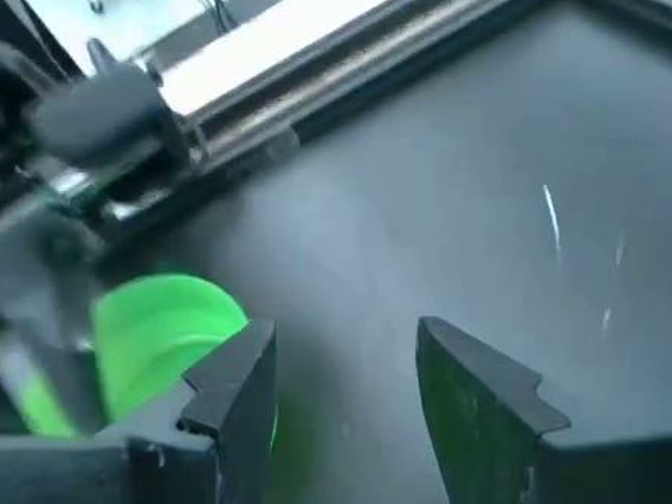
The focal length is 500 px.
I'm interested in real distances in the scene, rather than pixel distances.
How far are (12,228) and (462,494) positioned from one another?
154mm

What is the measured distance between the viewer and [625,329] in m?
0.238

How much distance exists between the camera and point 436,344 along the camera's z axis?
0.092 meters

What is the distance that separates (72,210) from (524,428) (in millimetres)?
155

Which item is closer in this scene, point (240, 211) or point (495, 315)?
point (495, 315)

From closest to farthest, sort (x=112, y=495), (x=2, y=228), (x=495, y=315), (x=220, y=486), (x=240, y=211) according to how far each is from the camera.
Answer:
(x=112, y=495) → (x=220, y=486) → (x=2, y=228) → (x=495, y=315) → (x=240, y=211)

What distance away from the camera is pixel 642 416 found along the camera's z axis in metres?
0.206

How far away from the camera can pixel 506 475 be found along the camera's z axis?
0.070m

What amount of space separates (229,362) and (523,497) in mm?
45

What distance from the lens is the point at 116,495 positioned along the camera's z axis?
3.4 cm

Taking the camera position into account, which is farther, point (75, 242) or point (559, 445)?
point (75, 242)

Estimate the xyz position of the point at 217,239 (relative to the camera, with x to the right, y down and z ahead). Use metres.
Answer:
(-0.084, -0.009, 0.342)

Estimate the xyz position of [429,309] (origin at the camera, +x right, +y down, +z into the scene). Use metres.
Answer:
(0.049, 0.030, 0.268)

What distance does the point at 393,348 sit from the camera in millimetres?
258

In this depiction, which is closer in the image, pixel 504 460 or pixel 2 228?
pixel 504 460

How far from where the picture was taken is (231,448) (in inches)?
2.43

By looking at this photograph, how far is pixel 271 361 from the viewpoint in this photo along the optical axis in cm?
8.7

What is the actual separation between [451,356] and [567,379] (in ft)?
0.538

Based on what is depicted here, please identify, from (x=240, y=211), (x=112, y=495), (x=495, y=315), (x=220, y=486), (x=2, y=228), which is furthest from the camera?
(x=240, y=211)

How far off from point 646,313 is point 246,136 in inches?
11.41

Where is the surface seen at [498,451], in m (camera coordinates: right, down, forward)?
(0.023, 0.028, 0.072)

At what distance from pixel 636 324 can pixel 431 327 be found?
18.4 centimetres

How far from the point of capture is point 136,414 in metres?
0.060
